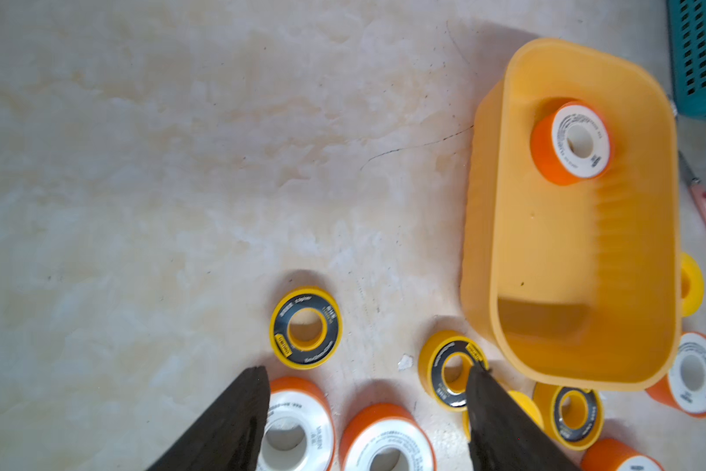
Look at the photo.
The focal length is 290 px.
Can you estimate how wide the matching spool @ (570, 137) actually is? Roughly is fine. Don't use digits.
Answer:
Seven centimetres.
